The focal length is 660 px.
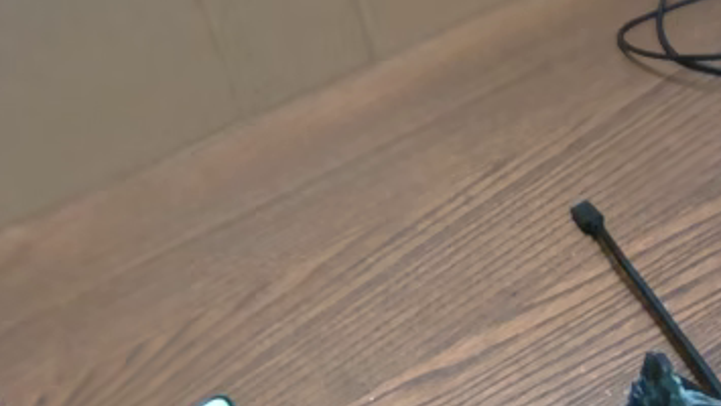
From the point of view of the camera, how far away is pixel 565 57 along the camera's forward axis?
565 mm

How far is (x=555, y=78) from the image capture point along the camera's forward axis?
54.2cm

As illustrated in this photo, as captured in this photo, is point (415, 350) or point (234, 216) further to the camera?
point (234, 216)

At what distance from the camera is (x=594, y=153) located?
1.444 ft

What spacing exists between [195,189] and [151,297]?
0.134 m

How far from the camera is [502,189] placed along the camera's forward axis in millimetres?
432

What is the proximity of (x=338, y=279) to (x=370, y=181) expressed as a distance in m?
0.106

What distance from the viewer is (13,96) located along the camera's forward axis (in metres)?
0.545

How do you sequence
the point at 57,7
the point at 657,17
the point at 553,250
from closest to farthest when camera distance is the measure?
the point at 553,250 → the point at 57,7 → the point at 657,17

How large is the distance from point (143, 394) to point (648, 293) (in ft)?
0.874

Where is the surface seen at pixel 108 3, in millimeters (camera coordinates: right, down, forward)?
(-218, -173, 549)

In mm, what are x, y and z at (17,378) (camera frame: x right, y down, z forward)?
(-213, 109, 401)

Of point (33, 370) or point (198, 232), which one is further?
point (198, 232)

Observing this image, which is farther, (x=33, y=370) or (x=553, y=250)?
(x=33, y=370)

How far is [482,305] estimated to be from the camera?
1.157 ft

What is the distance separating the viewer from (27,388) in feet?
1.286

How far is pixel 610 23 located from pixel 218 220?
39.0cm

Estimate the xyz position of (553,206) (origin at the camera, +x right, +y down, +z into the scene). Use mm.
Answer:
(115, 1, 405)

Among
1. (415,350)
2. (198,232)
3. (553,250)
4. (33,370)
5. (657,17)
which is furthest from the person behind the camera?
(657,17)

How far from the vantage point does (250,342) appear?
0.376m

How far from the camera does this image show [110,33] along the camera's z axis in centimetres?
55.9

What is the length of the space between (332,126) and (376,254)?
0.644 feet

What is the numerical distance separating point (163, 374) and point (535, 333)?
0.667ft
